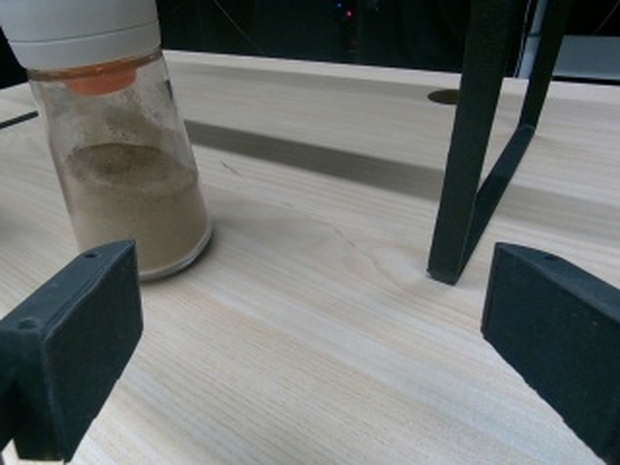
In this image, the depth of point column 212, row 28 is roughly 1760 millimeters.
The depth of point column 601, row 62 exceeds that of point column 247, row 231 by 1214 millimeters.
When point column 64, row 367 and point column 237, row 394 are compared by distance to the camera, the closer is point column 64, row 367.
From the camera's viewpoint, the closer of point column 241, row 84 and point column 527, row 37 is point column 241, row 84.
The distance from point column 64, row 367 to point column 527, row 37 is 1948 millimeters.
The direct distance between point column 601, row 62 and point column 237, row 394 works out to 1804 millimeters.
